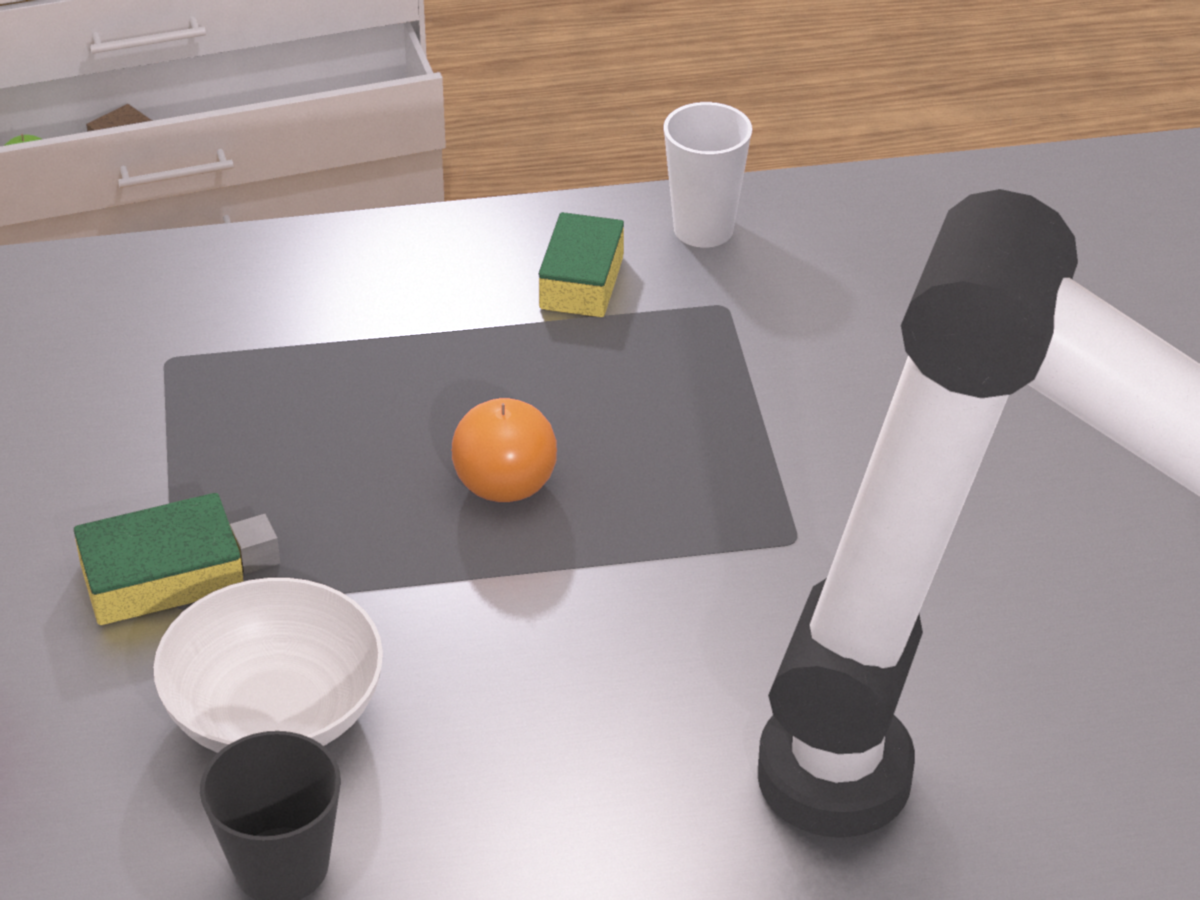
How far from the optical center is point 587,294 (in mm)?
2045

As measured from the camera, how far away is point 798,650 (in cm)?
158.7

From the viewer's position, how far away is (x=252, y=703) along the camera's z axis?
1.743 metres

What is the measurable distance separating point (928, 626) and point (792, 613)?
0.100 m

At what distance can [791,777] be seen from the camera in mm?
1656

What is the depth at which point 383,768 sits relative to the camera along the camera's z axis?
170.5 cm

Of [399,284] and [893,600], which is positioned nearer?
[893,600]

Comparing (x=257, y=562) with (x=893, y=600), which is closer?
(x=893, y=600)

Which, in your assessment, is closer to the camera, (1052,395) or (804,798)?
(1052,395)

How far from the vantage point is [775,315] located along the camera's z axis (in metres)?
2.066

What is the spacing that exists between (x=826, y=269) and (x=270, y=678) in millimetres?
639

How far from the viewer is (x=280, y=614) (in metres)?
1.776

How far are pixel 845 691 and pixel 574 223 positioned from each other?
649 millimetres

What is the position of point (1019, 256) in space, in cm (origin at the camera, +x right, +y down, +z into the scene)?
(22.9, -10.5, 134.5)

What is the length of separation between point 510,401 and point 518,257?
0.904 ft

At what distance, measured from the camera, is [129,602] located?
1.794 m

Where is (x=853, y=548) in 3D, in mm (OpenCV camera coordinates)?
(156, 61, 1517)

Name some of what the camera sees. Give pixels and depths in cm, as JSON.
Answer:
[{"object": "bowl", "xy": [268, 662], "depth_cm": 177.0}, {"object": "cup", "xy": [706, 170], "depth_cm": 206.5}]
